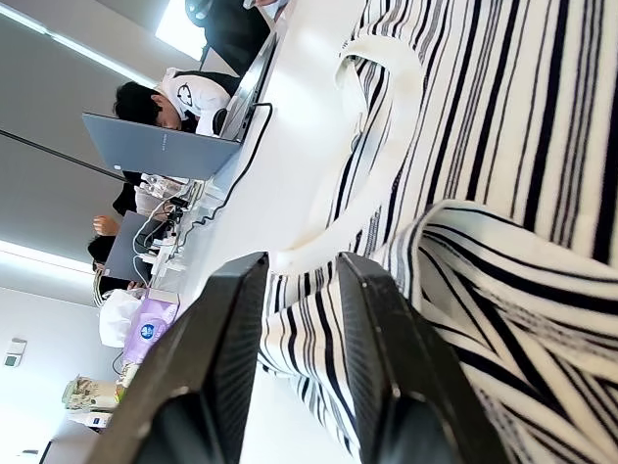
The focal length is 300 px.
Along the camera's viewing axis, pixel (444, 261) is 0.098 m out.
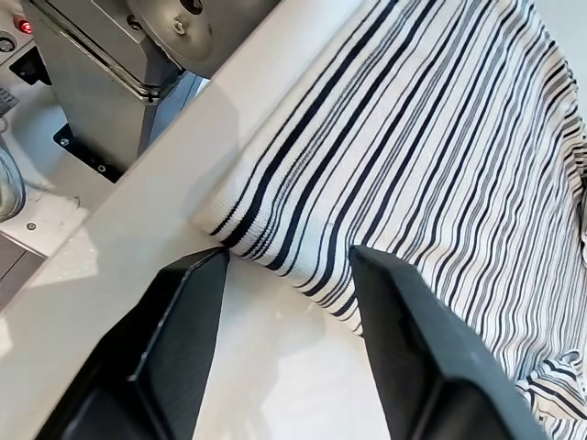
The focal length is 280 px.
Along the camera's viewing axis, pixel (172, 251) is 0.091 m out.
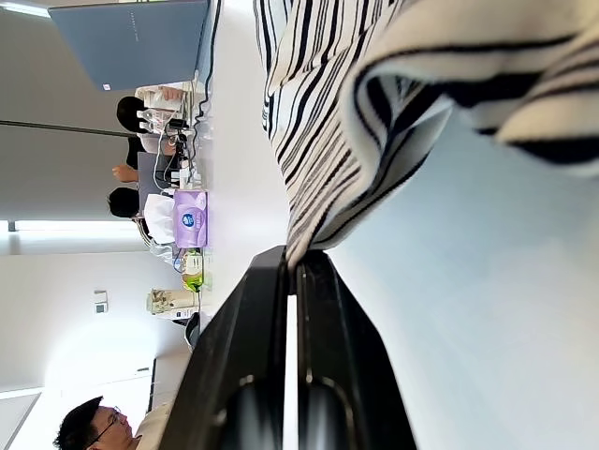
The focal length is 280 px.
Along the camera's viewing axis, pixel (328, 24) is 0.132 m out.
